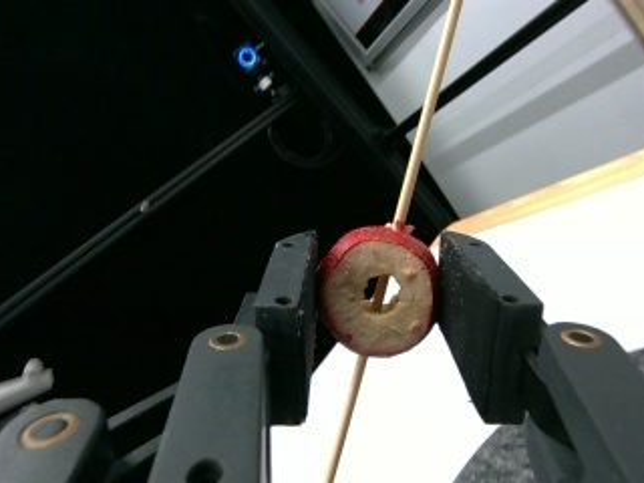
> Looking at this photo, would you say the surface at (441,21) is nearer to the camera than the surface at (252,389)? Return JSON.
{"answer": false}
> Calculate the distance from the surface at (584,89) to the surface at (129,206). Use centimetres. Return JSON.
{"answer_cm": 132.4}
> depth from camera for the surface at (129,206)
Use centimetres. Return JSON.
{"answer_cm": 120.2}
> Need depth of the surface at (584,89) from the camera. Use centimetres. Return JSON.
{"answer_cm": 122.4}
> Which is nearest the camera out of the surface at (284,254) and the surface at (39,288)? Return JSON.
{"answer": "surface at (284,254)"}
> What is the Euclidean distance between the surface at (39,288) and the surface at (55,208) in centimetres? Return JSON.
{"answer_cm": 21.8}
